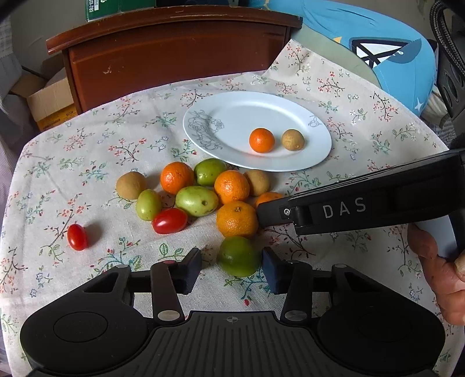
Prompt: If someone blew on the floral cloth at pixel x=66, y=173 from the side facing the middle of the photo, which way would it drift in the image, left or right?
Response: left

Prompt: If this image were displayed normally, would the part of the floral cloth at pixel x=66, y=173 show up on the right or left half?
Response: left

